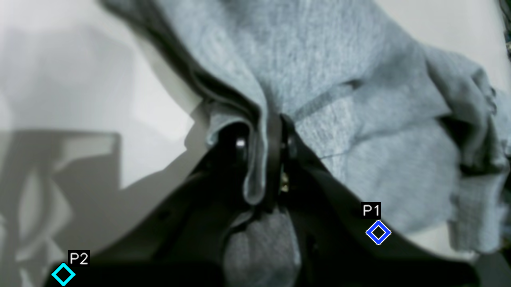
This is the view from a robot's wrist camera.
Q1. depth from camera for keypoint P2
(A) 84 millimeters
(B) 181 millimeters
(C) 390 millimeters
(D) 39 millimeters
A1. D

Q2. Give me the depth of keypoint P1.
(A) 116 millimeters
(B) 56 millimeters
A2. B

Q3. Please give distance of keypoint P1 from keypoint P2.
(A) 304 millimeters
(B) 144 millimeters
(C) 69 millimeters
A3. C

